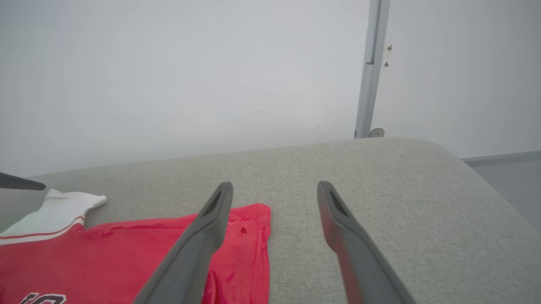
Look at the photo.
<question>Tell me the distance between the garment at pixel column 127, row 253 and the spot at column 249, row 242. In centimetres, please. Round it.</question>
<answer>15</answer>
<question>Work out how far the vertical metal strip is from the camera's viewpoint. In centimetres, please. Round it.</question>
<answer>53</answer>
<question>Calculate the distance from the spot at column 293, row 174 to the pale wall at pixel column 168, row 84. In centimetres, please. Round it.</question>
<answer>38</answer>
